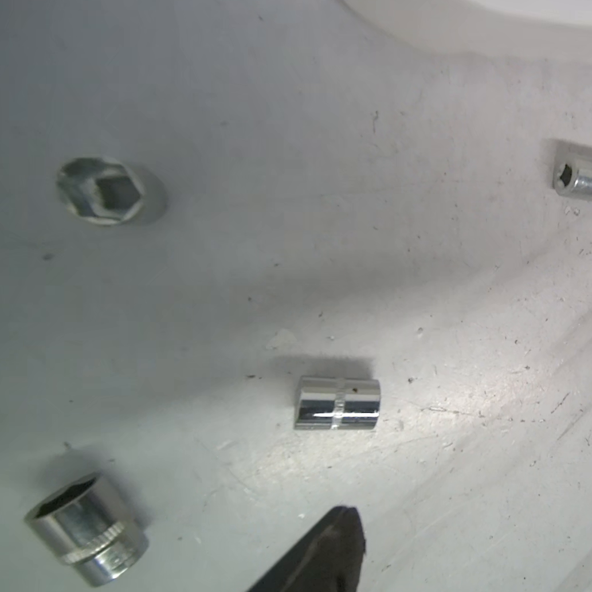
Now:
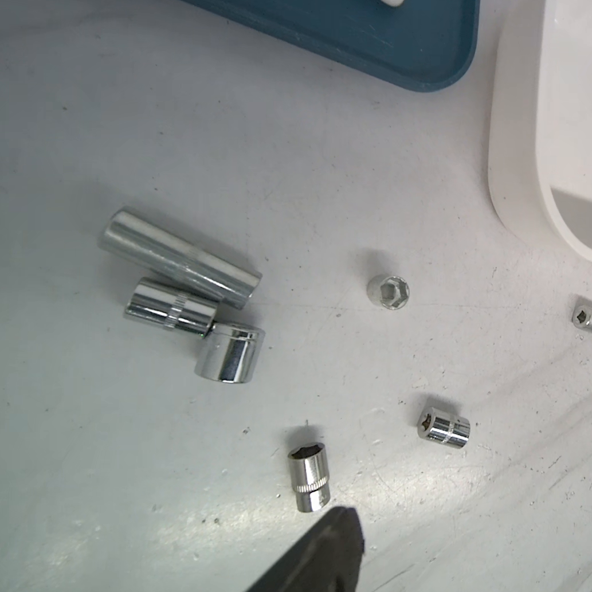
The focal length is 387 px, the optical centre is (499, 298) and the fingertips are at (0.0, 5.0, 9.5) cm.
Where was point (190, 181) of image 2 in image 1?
out of view
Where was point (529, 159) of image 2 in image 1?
out of view
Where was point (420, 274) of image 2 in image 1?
[210, 149]
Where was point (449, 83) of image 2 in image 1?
out of view
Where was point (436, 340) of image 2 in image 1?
[288, 264]
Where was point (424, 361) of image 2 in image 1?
[275, 305]
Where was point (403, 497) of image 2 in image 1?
[306, 506]
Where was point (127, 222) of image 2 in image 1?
out of view
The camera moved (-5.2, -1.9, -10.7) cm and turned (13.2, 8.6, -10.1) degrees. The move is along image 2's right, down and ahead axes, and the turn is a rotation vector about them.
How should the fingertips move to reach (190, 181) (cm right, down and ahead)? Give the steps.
Same point in image 1: out of view, so can't triangulate
Depth by eye ~ 15.4 cm
Right of the camera ~ -12.4 cm
Down from the camera ~ -4.4 cm
Offset = (right, down, depth) - fingertips = (-12.4, -4.4, 15.4) - (0.0, 5.0, 9.5) = (-12.4, -9.4, 5.9) cm
Between the fingers? no
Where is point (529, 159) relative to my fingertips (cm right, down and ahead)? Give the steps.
Same point in image 1: out of view, so can't triangulate
Depth by eye ~ 17.6 cm
Right of the camera ~ 1.4 cm
Down from the camera ~ -5.9 cm
Offset = (right, down, depth) - fingertips = (1.4, -5.9, 17.6) - (0.0, 5.0, 9.5) = (1.4, -10.9, 8.1) cm
Between the fingers? no
